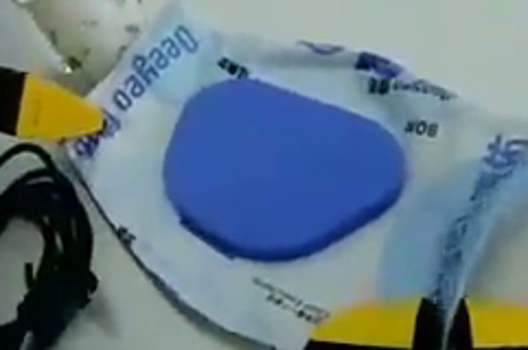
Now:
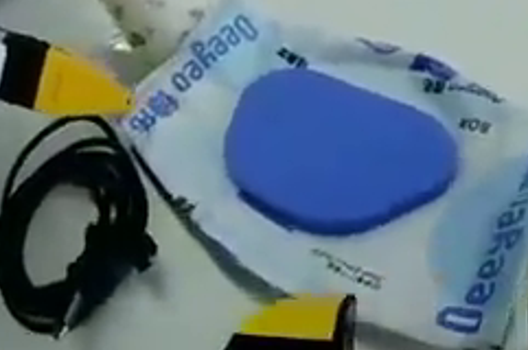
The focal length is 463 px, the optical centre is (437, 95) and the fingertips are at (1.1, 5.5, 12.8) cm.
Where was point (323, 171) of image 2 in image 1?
[261, 191]
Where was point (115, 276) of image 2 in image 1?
[62, 315]
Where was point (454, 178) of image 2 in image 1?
[401, 189]
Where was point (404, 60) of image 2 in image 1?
[347, 59]
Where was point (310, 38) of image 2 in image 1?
[250, 45]
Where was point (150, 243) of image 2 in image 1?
[92, 280]
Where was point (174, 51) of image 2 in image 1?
[112, 69]
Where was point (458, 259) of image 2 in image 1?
[407, 284]
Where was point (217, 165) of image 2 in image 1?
[158, 189]
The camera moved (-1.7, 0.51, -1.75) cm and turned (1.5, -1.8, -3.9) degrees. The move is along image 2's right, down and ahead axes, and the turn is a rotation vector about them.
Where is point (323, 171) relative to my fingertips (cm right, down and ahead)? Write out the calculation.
In image 1: (261, 191)
Lens distortion: too large to triangulate
Depth by eye ≈ 17.5 cm
Right of the camera ≈ -4.5 cm
Down from the camera ≈ 3.0 cm
Offset = (right, down, depth) − fingertips = (-4.5, 3.0, 17.5) − (1.1, 5.5, 12.8) = (-5.6, -2.5, 4.7) cm
Between the fingers? no
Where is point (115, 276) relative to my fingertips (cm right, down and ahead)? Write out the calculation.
In image 1: (62, 315)
Lens distortion: too large to triangulate
Depth by eye ≈ 14.4 cm
Right of the camera ≈ -13.2 cm
Down from the camera ≈ 7.4 cm
Offset = (right, down, depth) − fingertips = (-13.2, 7.4, 14.4) − (1.1, 5.5, 12.8) = (-14.3, 1.9, 1.6) cm
Between the fingers? no
